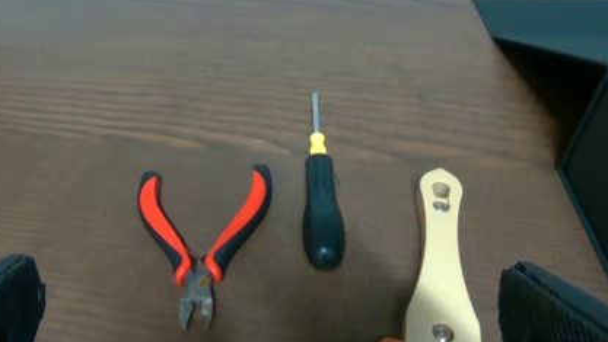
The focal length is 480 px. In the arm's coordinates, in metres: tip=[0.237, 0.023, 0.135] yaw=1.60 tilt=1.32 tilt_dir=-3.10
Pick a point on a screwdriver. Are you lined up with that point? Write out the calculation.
Screwdriver: at (322, 224)
Spot straight below the gripper: below the image
Gap right in the image ≈ 0.024 m
Gap up in the image ≈ 0.113 m
Image right, in the arm's axes = (cos(yaw), sin(yaw)) = (cos(1.60), sin(1.60)) = (-0.029, 1.000)
Image up, in the arm's axes = (-sin(yaw), cos(yaw)) = (-1.000, -0.029)
Move = gap right * image right + gap up * image up = 0.024 * (-0.029, 1.000) + 0.113 * (-1.000, -0.029) = (-0.114, 0.021) m
Target = tip + move = (0.237, 0.023) + (-0.114, 0.021) = (0.123, 0.044) m
Distance to move = sqrt((-0.114)^2 + 0.021^2) = 0.116 m
Lined up (within 0.02 m)? 0.116 >= 0.02, so no
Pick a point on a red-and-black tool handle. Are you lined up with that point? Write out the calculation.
Red-and-black tool handle: at (155, 219)
Spot straight below the gripper: below the image
Gap right in the image ≈ -0.072 m
Gap up in the image ≈ 0.123 m
Image right, in the arm's axes = (cos(yaw), sin(yaw)) = (cos(1.60), sin(1.60)) = (-0.029, 1.000)
Image up, in the arm's axes = (-sin(yaw), cos(yaw)) = (-1.000, -0.029)
Move = gap right * image right + gap up * image up = -0.072 * (-0.029, 1.000) + 0.123 * (-1.000, -0.029) = (-0.121, -0.076) m
Target = tip + move = (0.237, 0.023) + (-0.121, -0.076) = (0.116, -0.053) m
Distance to move = sqrt((-0.121)^2 + (-0.076)^2) = 0.143 m
Lined up (within 0.02 m)? 0.143 >= 0.02, so no
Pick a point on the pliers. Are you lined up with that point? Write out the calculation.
Pliers: at (200, 271)
Spot straight below the gripper: below the image
Gap right in the image ≈ -0.042 m
Gap up in the image ≈ 0.090 m
Image right, in the arm's axes = (cos(yaw), sin(yaw)) = (cos(1.60), sin(1.60)) = (-0.029, 1.000)
Image up, in the arm's axes = (-sin(yaw), cos(yaw)) = (-1.000, -0.029)
Move = gap right * image right + gap up * image up = -0.042 * (-0.029, 1.000) + 0.090 * (-1.000, -0.029) = (-0.089, -0.045) m
Target = tip + move = (0.237, 0.023) + (-0.089, -0.045) = (0.148, -0.022) m
Distance to move = sqrt((-0.089)^2 + (-0.045)^2) = 0.100 m
Lined up (within 0.02 m)? 0.100 >= 0.02, so no
